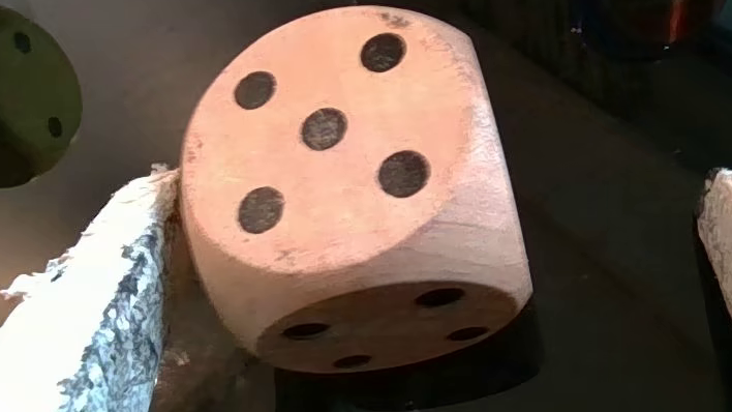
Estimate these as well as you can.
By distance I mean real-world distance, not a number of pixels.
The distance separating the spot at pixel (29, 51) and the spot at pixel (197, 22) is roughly 62 mm.
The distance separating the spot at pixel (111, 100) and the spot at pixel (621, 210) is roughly 147 mm.
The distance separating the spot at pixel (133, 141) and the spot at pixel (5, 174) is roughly 47 mm.
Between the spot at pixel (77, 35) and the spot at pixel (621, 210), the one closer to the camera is the spot at pixel (621, 210).
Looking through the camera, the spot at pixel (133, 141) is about 189 mm away.
